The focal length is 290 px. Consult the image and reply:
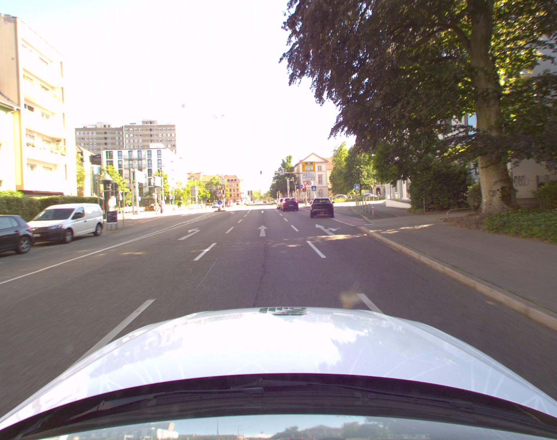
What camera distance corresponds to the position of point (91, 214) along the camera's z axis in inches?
607

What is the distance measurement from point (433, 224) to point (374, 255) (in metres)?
6.61

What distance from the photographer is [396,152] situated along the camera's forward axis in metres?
16.8

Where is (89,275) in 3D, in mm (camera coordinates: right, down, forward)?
(-4079, 1169, 6356)

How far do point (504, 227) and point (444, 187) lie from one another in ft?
32.3

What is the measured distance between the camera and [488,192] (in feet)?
34.8

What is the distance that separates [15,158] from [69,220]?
59.0 feet

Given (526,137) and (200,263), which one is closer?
(200,263)

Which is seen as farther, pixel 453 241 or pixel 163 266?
pixel 453 241

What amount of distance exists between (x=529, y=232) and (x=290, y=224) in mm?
11083

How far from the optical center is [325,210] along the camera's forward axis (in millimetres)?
20824

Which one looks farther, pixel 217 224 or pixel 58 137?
pixel 58 137

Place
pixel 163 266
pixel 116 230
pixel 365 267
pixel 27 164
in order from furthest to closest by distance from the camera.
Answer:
pixel 27 164, pixel 116 230, pixel 163 266, pixel 365 267

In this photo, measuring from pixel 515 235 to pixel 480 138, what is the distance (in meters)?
3.12

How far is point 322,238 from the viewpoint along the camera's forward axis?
11129 mm

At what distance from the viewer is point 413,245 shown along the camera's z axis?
27.1 ft

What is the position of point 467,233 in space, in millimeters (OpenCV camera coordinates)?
(6152, 423, 9484)

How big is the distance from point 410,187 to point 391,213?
2236 millimetres

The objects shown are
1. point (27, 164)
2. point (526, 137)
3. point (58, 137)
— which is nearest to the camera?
point (526, 137)

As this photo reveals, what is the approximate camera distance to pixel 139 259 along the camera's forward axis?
8.04m

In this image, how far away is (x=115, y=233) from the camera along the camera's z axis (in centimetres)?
1781

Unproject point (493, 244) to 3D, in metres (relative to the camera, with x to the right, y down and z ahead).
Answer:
(5.48, 0.61, 7.45)

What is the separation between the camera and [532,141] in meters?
8.63
